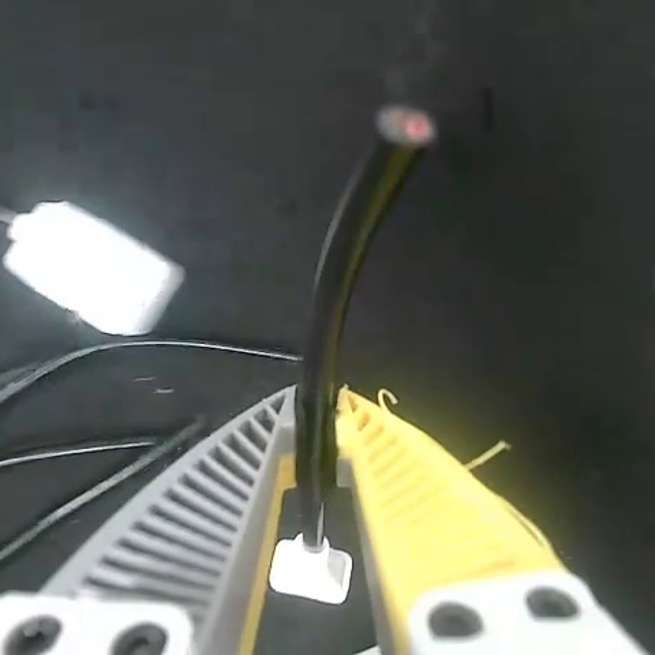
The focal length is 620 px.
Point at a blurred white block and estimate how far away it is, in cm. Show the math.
Location: (92, 268)
Opposite edges: (12, 221), (161, 311)
Size in pixels = √((161 - 12)² + (311 - 221)²) = 174 px
Actual size ≈ 6.6 cm
Distance from the camera = focal length × actual size / size in pixels = 620 × 6.6 / 174 = 23.5 cm
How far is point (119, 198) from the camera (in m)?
0.239
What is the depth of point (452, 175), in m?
0.240
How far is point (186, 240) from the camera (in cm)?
23.8
